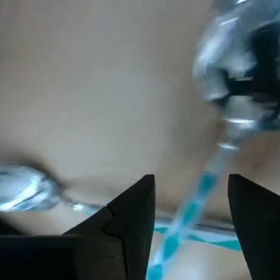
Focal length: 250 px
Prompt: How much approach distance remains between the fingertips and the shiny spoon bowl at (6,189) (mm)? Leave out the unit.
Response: 34

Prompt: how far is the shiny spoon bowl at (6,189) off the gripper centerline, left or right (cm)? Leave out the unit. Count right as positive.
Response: -10.8

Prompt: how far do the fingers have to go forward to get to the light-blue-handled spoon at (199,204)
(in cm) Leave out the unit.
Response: 0.9

